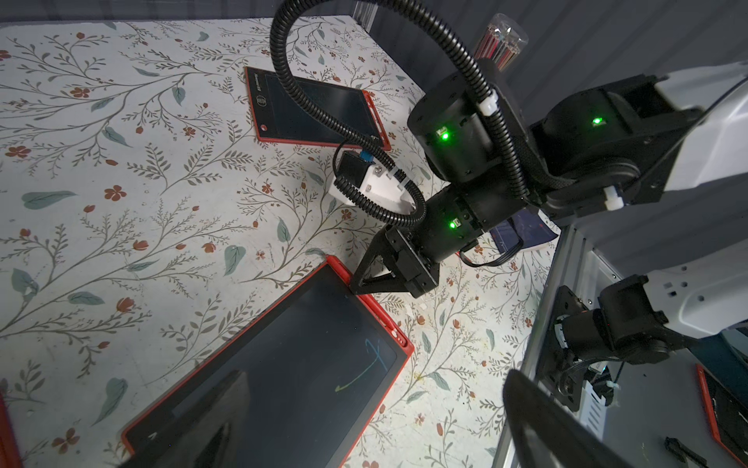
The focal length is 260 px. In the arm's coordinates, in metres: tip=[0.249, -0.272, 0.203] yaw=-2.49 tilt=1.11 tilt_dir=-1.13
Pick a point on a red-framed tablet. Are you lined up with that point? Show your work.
Red-framed tablet: at (323, 351)
Spot straight below the gripper: (295, 407)
Error right in the image ≈ 0.021 m
Error up in the image ≈ 0.046 m
Image right, in the arm's axes = (cos(yaw), sin(yaw)) = (cos(-2.49), sin(-2.49)) = (-0.795, -0.606)
Image up, in the arm's axes = (-sin(yaw), cos(yaw)) = (0.606, -0.795)
Move = error right × image right + error up × image up = 0.021 × (-0.795, -0.606) + 0.046 × (0.606, -0.795) = (0.011, -0.049) m
Target = tip + move = (0.249, -0.272) + (0.011, -0.049) = (0.260, -0.321) m
Distance to move = √(0.011² + (-0.049)²) = 0.050 m
Lined up (within 0.02 m)? 0.050 ≥ 0.02, so no
